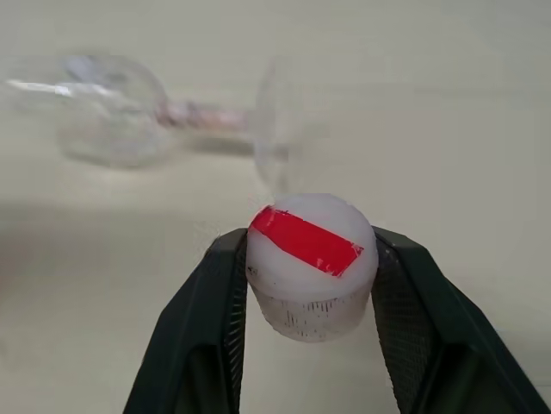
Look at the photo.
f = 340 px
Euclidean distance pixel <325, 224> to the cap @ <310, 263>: 1.0 centimeters
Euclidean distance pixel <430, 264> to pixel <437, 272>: 0.2 centimeters
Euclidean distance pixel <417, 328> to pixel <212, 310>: 3.9 centimeters
